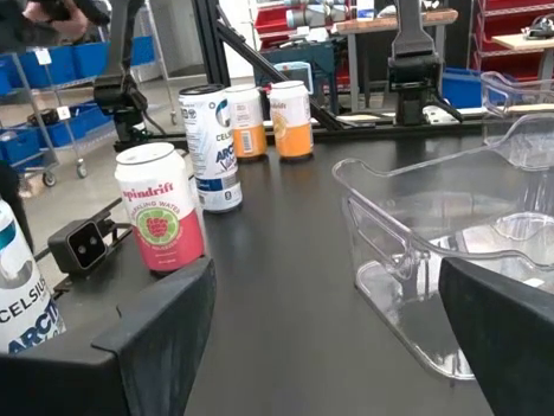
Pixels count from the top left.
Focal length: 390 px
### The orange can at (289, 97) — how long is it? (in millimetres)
It comes to about 123 millimetres.

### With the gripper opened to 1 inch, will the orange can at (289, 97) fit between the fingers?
No.

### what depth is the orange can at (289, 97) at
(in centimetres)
Looks like 61.5 centimetres.

